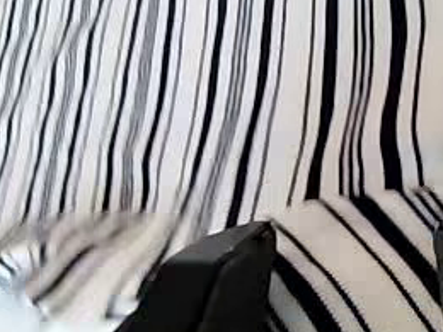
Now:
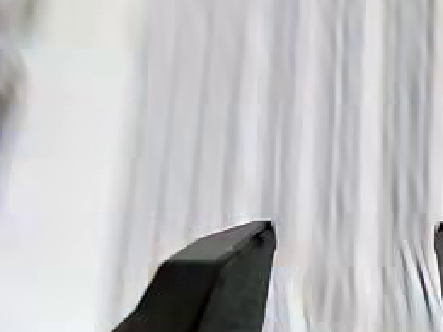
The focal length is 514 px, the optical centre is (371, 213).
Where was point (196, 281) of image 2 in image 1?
on the gripper
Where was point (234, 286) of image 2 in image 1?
on the gripper
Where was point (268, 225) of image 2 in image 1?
on the gripper
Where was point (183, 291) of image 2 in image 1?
on the gripper
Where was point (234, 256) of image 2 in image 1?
on the gripper
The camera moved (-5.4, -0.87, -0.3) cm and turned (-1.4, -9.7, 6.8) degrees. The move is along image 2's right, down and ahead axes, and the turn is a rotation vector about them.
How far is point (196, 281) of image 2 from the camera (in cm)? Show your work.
Same point in image 1: it moves with the camera, so can't triangulate
Depth ≈ 7.0 cm
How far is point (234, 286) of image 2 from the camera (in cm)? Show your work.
Same point in image 1: it moves with the camera, so can't triangulate
Depth ≈ 7.5 cm
